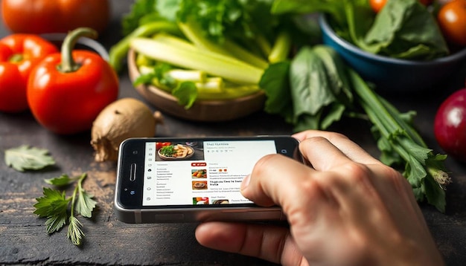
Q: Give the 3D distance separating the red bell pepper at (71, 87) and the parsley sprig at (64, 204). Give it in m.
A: The red bell pepper at (71, 87) and the parsley sprig at (64, 204) are 0.11 m apart.
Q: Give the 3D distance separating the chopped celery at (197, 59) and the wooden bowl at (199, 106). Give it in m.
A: The chopped celery at (197, 59) and the wooden bowl at (199, 106) are 0.05 m apart.
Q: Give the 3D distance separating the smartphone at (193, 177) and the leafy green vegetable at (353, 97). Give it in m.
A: The smartphone at (193, 177) and the leafy green vegetable at (353, 97) are 0.21 m apart.
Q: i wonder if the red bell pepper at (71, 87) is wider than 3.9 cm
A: Yep
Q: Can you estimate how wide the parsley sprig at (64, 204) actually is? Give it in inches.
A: The parsley sprig at (64, 204) has a width of 2 in.
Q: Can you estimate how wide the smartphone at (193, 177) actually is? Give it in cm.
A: The width across the smartphone at (193, 177) works out to 7 cm.
